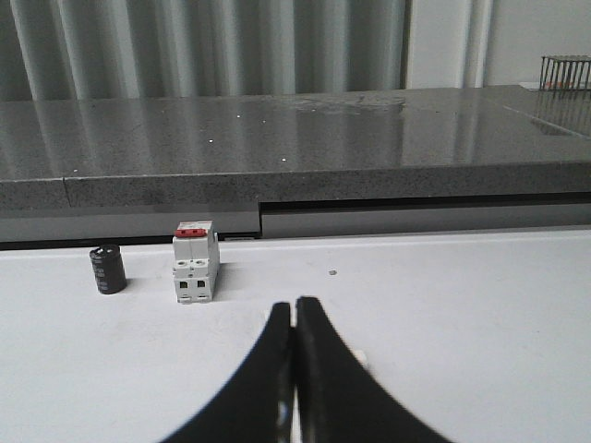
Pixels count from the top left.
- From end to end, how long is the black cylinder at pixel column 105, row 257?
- 5.1 centimeters
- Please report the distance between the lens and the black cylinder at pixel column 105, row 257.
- 46.9 centimeters
